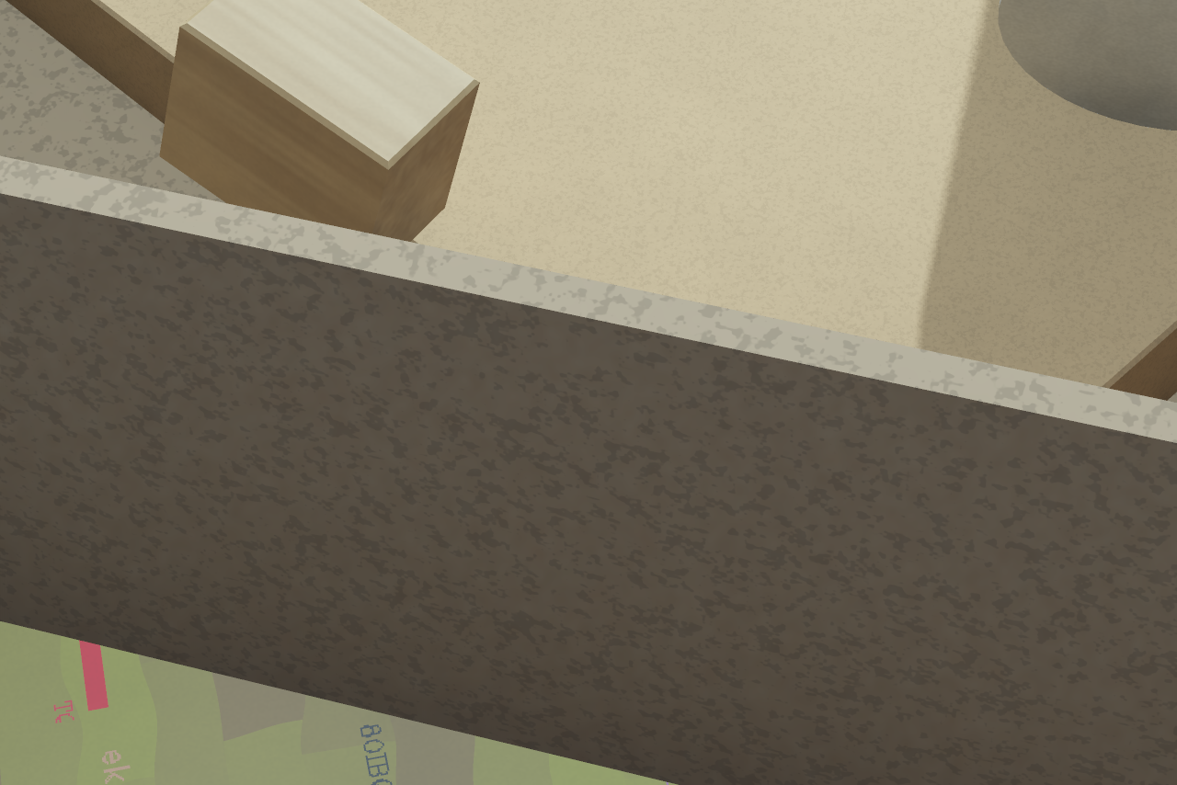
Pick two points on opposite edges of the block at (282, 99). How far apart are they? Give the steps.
True size ≈ 5.2 cm
Opposite edges: (172, 76), (463, 137)
Apparent size = sqrt((463 - 172)^2 + (137 - 76)^2) = 297 px
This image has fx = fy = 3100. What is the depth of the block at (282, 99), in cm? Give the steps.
Distance = focal length * true size / apparent size = 3100 * 5.2 / 297 = 54.3 cm
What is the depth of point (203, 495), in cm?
50.2
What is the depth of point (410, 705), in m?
0.534
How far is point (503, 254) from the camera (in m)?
0.568
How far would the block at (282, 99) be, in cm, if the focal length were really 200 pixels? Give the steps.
Distance = focal length * true size / apparent size = 200 * 5.2 / 297 = 3.5 cm
